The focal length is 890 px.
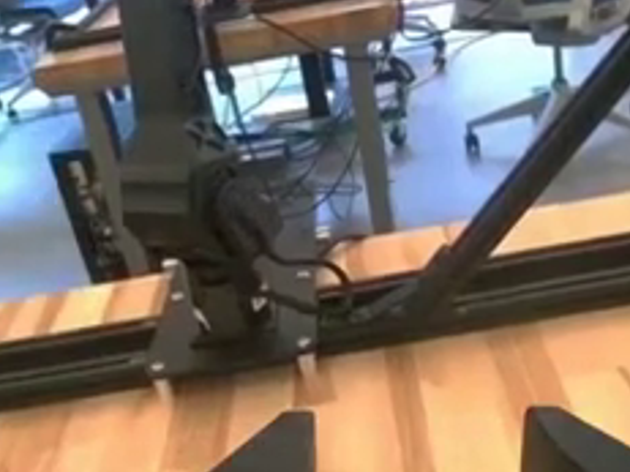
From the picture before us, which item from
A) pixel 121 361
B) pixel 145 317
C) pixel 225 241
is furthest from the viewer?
pixel 145 317

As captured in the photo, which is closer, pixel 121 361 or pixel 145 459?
pixel 145 459

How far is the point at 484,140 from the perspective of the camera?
320.1 cm

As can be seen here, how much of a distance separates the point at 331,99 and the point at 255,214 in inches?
106.68

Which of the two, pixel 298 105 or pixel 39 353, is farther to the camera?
pixel 298 105

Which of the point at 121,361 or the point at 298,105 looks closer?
the point at 121,361

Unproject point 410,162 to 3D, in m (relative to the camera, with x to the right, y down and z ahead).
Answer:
(0.338, -0.255, 3.128)

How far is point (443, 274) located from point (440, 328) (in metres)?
0.041

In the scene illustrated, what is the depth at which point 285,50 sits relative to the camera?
1803mm

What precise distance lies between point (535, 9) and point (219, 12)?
1254 millimetres

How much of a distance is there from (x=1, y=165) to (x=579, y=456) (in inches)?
166.03

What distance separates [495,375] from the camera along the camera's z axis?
58.3 cm

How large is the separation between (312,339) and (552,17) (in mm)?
2361

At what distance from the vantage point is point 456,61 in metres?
4.004

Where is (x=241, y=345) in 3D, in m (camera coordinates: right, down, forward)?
(-0.053, 0.080, 0.639)

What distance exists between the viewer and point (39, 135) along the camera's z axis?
4.325 meters

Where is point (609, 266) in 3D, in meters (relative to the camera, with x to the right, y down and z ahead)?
(0.221, 0.023, 0.655)

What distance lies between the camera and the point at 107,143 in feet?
6.465

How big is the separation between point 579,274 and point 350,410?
0.206 m

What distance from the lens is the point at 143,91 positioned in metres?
0.581

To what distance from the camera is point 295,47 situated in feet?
5.903

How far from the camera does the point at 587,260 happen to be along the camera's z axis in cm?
66.1

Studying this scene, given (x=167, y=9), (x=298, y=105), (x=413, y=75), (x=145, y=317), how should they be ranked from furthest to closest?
(x=413, y=75), (x=298, y=105), (x=145, y=317), (x=167, y=9)
